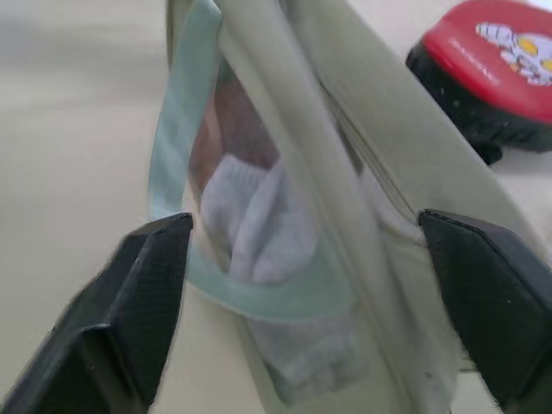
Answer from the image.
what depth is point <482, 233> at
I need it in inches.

About 2.9 inches from the camera.

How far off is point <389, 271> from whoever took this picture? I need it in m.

Estimated at 0.095 meters.

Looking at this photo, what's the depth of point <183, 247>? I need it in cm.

Roughly 9.3 centimeters from the viewpoint.

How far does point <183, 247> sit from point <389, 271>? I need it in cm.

About 5.7 centimeters.

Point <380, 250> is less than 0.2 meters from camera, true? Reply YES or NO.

YES

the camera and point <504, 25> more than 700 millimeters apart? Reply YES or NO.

NO

